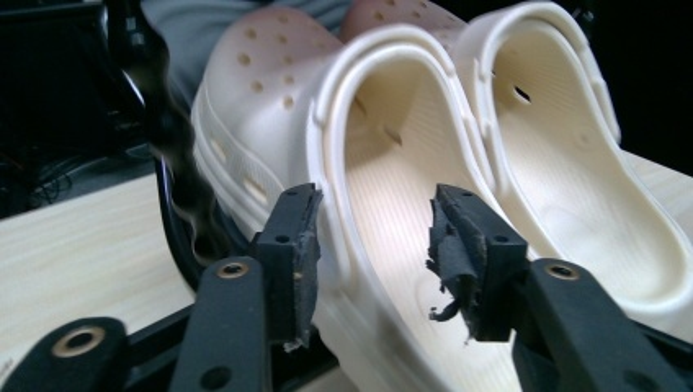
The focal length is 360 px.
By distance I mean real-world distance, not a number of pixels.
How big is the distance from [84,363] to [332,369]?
9.21 inches

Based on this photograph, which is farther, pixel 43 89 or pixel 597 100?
pixel 43 89

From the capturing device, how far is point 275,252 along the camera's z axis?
2.95 inches

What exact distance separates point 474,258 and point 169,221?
16.6cm

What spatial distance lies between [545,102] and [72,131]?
1848 mm

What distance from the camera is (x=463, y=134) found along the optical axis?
162mm

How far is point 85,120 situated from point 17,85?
0.756 feet

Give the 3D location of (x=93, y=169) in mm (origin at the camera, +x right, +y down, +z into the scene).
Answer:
(-1163, -126, 1620)

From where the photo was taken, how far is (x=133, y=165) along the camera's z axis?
163.1 centimetres

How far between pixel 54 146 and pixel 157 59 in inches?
74.38

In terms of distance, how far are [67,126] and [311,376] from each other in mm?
1747

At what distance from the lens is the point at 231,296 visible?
0.208ft

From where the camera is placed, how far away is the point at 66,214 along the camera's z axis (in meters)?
0.41

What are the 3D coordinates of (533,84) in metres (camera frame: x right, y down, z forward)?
(0.108, -0.065, 0.203)

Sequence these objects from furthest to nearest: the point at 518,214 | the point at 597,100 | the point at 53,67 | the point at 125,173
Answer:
the point at 125,173 → the point at 53,67 → the point at 597,100 → the point at 518,214

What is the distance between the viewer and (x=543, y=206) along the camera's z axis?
20.3 cm

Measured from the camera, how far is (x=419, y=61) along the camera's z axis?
156 millimetres

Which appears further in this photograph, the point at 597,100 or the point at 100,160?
the point at 100,160

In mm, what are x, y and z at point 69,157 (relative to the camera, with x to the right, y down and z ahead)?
(-1264, -177, 1604)

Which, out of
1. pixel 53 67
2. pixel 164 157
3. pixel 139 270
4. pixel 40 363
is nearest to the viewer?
pixel 40 363

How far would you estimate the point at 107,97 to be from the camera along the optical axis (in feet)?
4.92

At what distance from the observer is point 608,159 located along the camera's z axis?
19.2 centimetres

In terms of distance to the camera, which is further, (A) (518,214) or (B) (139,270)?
(B) (139,270)
